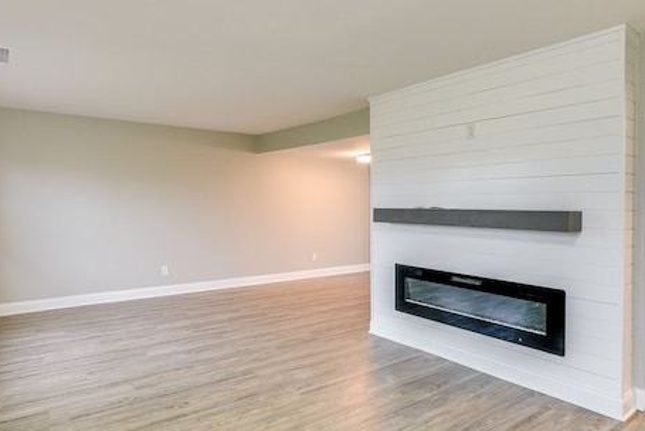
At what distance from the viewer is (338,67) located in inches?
140

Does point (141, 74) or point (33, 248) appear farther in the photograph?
point (33, 248)

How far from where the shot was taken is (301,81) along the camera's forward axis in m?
3.99

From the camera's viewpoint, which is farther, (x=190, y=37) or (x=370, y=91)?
(x=370, y=91)

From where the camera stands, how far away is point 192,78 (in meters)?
3.97

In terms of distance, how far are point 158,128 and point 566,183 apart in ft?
17.6

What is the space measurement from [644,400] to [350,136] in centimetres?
376

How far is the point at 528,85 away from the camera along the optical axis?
323cm

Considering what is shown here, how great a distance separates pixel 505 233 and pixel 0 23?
3.78m

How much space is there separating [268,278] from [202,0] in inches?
220

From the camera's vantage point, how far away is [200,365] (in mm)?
3710

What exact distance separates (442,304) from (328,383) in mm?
1230

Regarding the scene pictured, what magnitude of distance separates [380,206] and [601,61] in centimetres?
228

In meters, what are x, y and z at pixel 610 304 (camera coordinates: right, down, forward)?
(1.87, 0.58, 2.82)

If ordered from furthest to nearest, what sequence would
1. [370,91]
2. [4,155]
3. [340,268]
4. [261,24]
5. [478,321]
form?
[340,268] → [4,155] → [370,91] → [478,321] → [261,24]

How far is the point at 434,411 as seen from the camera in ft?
9.45

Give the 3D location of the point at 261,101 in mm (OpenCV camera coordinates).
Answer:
(-676, -1270, 4811)

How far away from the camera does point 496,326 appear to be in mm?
3360

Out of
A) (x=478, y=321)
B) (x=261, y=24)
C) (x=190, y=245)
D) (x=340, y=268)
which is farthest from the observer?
(x=340, y=268)

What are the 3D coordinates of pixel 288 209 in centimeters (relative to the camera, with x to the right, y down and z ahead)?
(-61, -12, 775)

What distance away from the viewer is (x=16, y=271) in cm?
538

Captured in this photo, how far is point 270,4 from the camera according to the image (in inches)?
96.9

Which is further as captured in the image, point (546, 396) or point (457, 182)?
point (457, 182)
